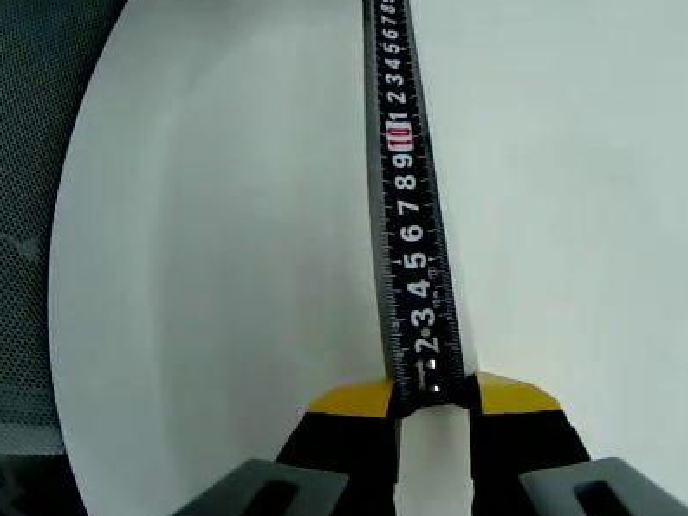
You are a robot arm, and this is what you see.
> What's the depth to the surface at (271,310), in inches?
Roughly 5.7 in
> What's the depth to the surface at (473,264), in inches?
Roughly 5.3 in
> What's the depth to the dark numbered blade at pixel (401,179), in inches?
Roughly 5.2 in
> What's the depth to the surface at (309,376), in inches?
Roughly 5.4 in
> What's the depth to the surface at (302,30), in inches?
Roughly 6.7 in
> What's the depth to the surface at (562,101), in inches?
Roughly 5.5 in
